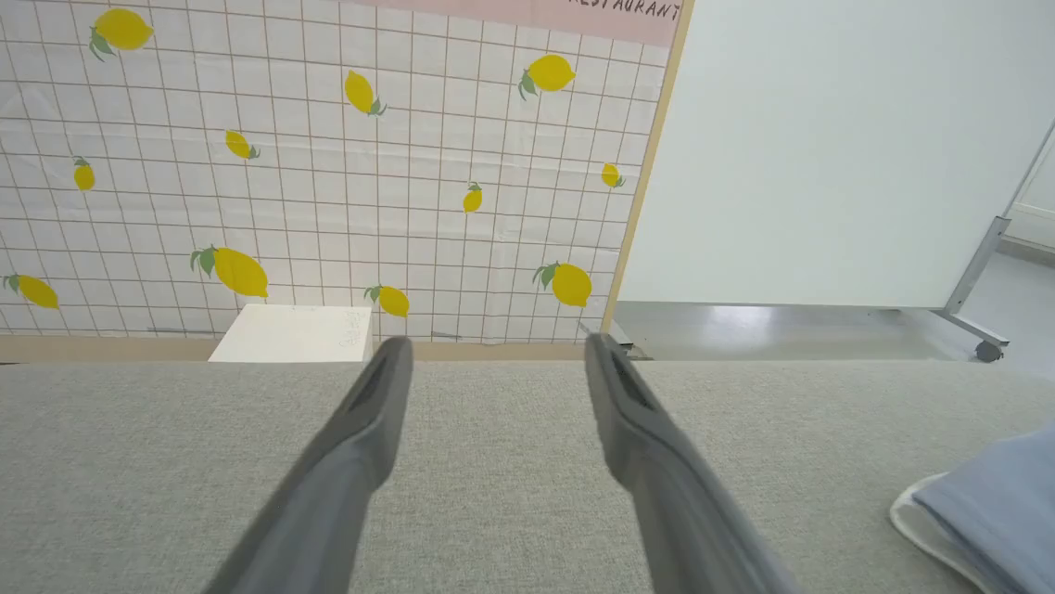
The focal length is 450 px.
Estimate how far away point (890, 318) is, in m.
1.37
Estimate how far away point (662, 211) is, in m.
1.02
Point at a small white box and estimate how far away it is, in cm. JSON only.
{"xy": [278, 332], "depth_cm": 75.0}
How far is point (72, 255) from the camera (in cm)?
72.7
